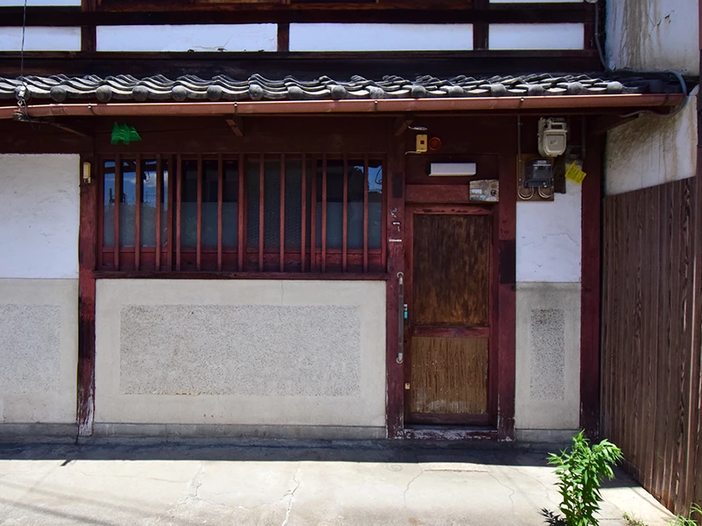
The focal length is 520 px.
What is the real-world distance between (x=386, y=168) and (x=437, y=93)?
1.17 metres

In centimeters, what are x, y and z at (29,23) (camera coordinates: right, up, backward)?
(-350, 261, -530)

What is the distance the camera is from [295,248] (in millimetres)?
5365

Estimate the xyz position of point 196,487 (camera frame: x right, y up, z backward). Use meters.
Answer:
(-1.32, -1.91, -4.29)

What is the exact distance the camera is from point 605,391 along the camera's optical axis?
5406mm

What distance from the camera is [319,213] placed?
17.7ft

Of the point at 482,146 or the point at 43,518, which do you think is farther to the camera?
the point at 482,146

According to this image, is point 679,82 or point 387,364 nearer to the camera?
point 679,82

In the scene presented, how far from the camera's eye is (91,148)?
5088 millimetres

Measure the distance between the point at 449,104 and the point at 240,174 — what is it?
218 cm

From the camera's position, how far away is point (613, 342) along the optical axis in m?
5.28

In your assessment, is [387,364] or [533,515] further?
[387,364]

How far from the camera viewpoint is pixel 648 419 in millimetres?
4669

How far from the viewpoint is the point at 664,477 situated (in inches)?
174

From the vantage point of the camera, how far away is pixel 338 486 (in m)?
4.44

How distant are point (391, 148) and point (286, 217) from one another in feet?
4.19

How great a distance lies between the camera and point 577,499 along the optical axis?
3.87 metres

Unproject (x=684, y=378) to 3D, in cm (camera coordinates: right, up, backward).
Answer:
(252, -88, -422)

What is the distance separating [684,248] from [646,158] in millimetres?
1016

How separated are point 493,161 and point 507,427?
2731mm

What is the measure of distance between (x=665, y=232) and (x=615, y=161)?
1149 mm
